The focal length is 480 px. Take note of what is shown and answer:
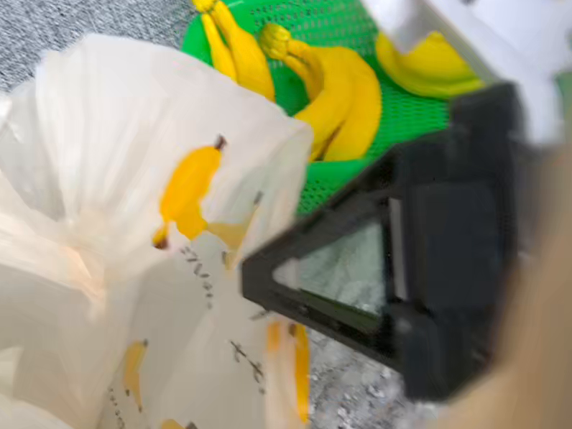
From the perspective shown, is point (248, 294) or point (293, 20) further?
point (293, 20)

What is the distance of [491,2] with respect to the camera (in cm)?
16.3

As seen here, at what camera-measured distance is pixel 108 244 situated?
0.24 m

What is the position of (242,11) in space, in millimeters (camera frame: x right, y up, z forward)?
(-54, 208, 557)

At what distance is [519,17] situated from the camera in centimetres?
16.2

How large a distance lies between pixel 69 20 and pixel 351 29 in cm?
32.3

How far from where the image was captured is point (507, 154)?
12.3cm

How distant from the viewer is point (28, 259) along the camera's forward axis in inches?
8.71

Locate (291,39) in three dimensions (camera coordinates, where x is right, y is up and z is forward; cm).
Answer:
(-0.1, 16.8, 53.3)

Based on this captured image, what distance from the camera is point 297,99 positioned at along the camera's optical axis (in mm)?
555

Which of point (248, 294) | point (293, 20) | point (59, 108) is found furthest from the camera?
point (293, 20)

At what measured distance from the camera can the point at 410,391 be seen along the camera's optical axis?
121mm

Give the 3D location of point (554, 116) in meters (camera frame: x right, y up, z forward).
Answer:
(0.063, 0.022, 0.137)

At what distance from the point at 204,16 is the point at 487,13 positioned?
1.349 ft

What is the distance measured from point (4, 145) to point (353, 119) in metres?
0.33

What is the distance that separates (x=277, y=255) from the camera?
171 millimetres

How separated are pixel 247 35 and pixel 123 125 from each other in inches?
12.37

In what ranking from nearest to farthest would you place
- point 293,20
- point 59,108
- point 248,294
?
1. point 248,294
2. point 59,108
3. point 293,20

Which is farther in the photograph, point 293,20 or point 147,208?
point 293,20

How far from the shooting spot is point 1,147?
230mm

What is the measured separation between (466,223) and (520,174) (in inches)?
0.58

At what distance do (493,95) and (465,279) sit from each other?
1.68 inches
